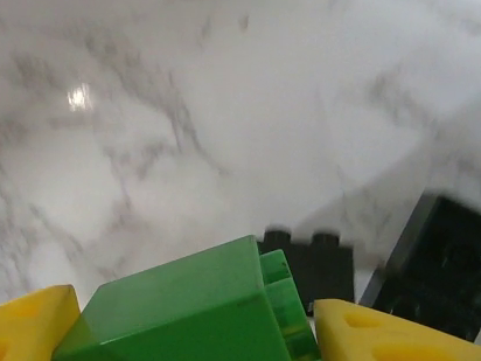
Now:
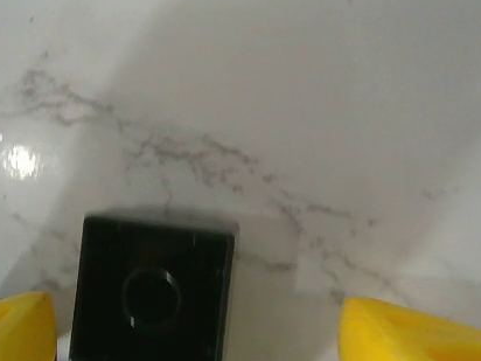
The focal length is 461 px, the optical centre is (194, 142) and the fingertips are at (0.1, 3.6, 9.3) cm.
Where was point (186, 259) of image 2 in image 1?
out of view
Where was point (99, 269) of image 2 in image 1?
[437, 228]
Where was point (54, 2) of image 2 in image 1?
[417, 35]
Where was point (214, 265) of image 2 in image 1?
out of view
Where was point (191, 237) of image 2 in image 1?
out of view
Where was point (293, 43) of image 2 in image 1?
out of view
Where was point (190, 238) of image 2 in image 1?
out of view
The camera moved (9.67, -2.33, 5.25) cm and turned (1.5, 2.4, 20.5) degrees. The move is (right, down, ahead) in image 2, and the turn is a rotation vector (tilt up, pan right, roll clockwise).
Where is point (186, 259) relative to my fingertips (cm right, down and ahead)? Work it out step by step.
In image 1: out of view, so can't triangulate
Depth by eye ~ 9.3 cm
Right of the camera = (x - centre x) * depth / focal length = (186 - 194) * 9.3 / 461 = -0.2 cm
Down from the camera = (y - centre y) * depth / focal length = (259 - 142) * 9.3 / 461 = 2.4 cm
Offset = (right, down, depth) - fingertips = (-0.2, 2.4, 9.3) - (0.1, 3.6, 9.3) = (-0.3, -1.2, 0.0) cm
Between the fingers? maybe
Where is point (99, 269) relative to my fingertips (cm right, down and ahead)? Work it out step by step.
In image 1: (437, 228)
Lens distortion: small
With the camera's turn undone = (437, 228) rotated by (-1.5, -2.4, -20.5) degrees = (430, 153)
Shift in x = 430 - 99 = 331 px
Pixels from centre = 430 - 194 = 236 px
Depth = (focal length * move right - pixels from centre * move ahead) / shift = (461 * 9.67 - 236 * 5.25) / 331 = (4457.87 - 1239) / 331 = 3218.87 / 331 = 9.7 cm
Right of the camera = (x - centre x) * depth / focal length = (99 - 194) * 9.7 / 461 = -2.0 cm
Down from the camera = (y - centre y) * depth / focal length = (269 - 142) * 9.7 / 461 = 2.7 cm
Offset = (right, down, depth) - fingertips = (-2.0, 2.7, 9.7) - (0.1, 3.6, 9.3) = (-2.1, -0.9, 0.4) cm
Between the fingers? maybe
